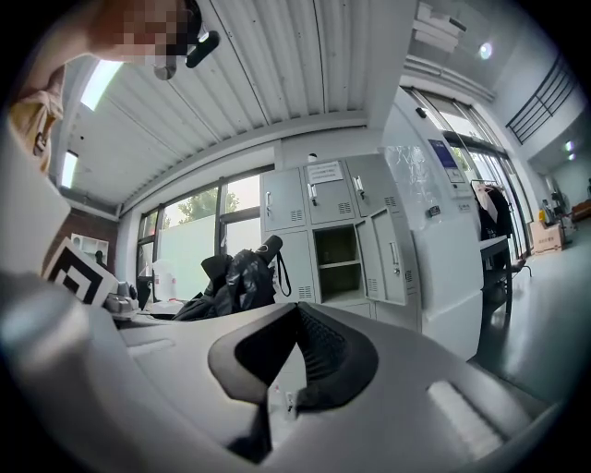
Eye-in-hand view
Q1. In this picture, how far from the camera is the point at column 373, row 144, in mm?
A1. 1305 millimetres

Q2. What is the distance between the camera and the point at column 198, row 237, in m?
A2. 1.895 metres

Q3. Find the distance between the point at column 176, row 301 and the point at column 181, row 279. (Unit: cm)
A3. 77.5 centimetres

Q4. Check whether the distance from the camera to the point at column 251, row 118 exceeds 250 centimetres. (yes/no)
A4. No

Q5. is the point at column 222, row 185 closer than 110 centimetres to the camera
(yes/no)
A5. No

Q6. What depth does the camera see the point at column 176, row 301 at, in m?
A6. 1.219 metres

